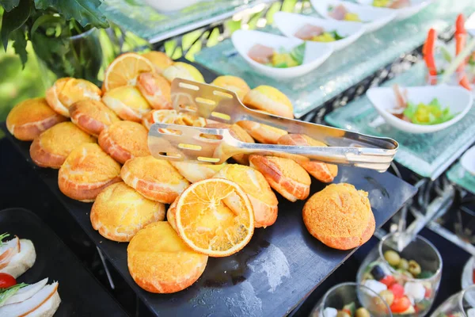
[INFO] the dried orange slice at (214, 217) depth estimate (cm): 41.4
[INFO] the white ceramic bowl at (423, 96) z-depth (cm): 61.4
[INFO] the round pastry at (163, 260) range from camera (cm): 39.7
[INFO] the spot at pixel (369, 269) depth value (cm): 53.3
[INFO] the metal serving tongs distance from viewpoint (cm): 43.0
[INFO] range to the spot at pixel (442, 238) (cm): 61.7
[INFO] the spot at pixel (70, 263) z-depth (cm): 46.4
[INFO] the spot at pixel (157, 4) observed depth (cm): 62.4
